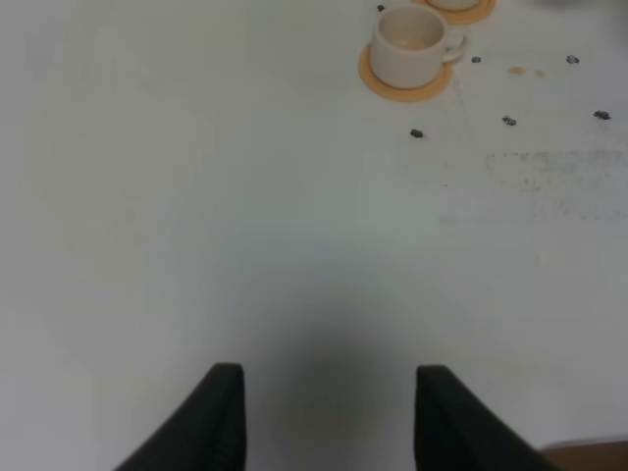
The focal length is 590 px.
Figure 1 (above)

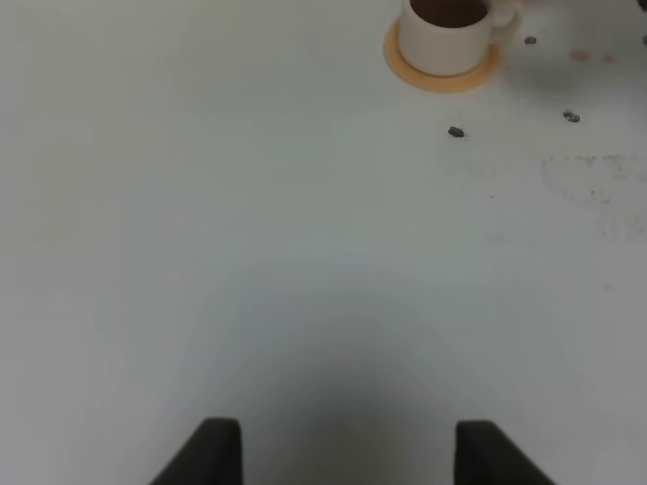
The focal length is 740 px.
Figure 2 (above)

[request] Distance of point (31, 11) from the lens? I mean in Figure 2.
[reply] Roughly 50.4cm from the viewpoint.
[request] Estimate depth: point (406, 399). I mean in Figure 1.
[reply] The depth is 34.1cm.
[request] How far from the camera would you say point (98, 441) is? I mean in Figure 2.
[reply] I'd say 34.0cm.
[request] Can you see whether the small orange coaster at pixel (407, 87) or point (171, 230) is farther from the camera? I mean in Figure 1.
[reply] The small orange coaster at pixel (407, 87) is the farther one.
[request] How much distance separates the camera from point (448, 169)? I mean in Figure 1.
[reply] It's roughly 43.2cm from the lens.
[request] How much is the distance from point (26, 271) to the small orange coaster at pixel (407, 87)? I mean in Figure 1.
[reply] About 30.1cm.
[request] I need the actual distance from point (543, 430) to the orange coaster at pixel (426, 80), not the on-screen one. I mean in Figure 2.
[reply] About 23.0cm, straight-line.
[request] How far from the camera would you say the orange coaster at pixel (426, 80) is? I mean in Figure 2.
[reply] It's about 47.0cm away.
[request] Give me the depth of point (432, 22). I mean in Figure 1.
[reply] Roughly 46.2cm.
